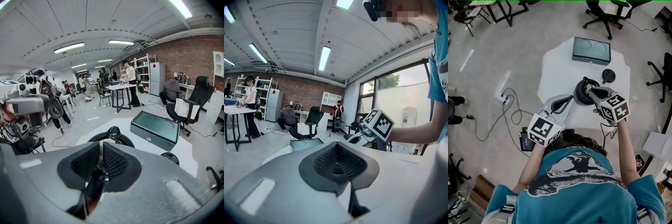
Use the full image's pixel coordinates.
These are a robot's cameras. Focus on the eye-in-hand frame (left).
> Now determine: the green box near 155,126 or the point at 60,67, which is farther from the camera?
the point at 60,67
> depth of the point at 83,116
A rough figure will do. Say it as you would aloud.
two hundred six centimetres
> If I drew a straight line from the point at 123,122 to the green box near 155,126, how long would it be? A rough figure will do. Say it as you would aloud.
twenty-two centimetres
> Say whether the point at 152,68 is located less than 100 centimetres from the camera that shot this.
nope
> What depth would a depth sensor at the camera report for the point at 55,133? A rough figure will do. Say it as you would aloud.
one hundred forty-five centimetres
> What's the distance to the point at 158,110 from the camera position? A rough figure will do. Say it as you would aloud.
one hundred eighty centimetres
